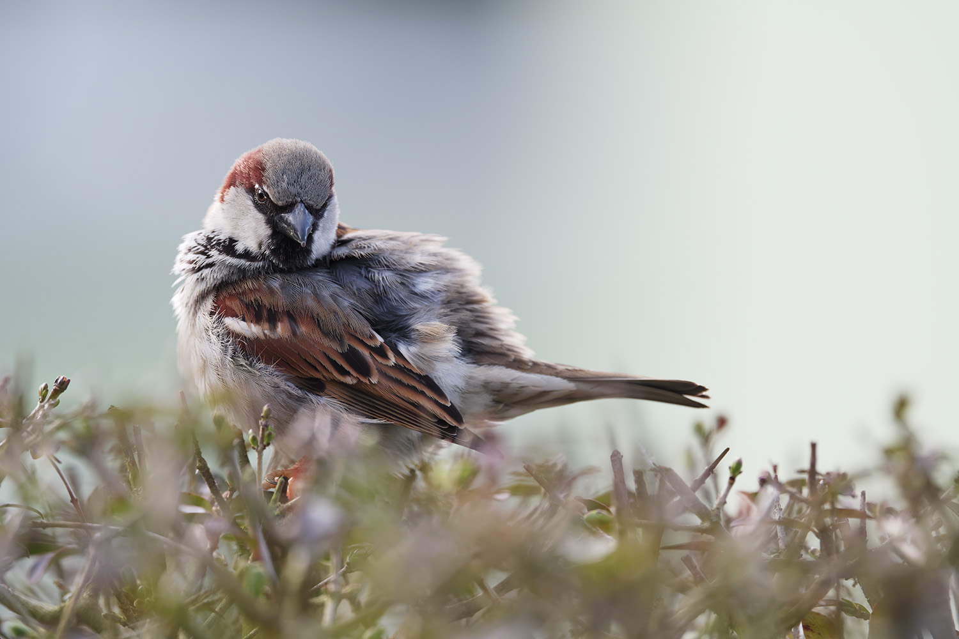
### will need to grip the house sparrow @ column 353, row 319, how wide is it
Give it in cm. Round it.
5

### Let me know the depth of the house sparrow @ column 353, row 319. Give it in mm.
208

